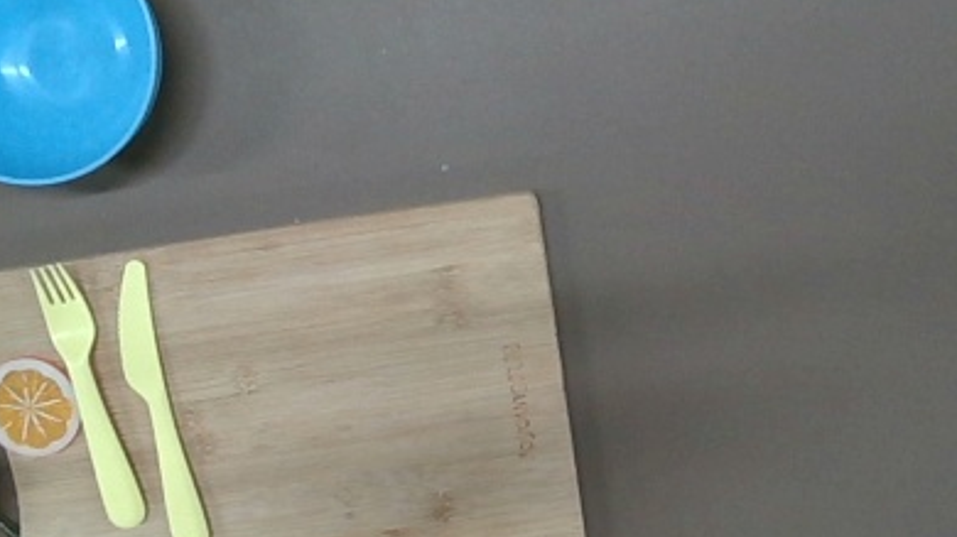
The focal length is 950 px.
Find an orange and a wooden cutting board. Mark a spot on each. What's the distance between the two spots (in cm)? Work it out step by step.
Orange: at (28, 398), depth ≈ 53.9 cm
Wooden cutting board: at (366, 376), depth ≈ 54.3 cm
Gap in the image plane ≈ 19.3 cm
Depth gap = 54.3 - 53.9 = 0.4 cm
Distance = √(gap in the image plane² + depth gap²) = √(19.3² + 0.4²) = 19.3 cm
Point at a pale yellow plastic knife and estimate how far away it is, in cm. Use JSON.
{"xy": [136, 327], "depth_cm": 53.5}
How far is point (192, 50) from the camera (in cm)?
52.7
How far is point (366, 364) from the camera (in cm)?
54.2
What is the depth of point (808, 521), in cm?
57.1
